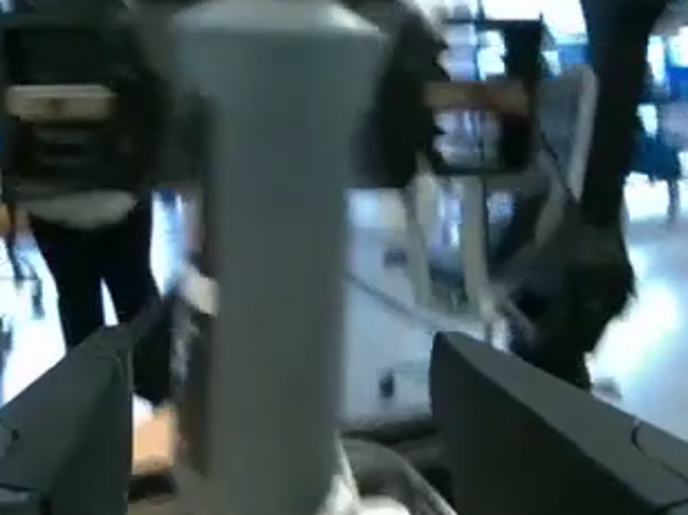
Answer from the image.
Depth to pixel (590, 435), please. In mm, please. ~76mm
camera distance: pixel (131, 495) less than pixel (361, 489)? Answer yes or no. yes
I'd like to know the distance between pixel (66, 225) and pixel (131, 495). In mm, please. ~1804mm
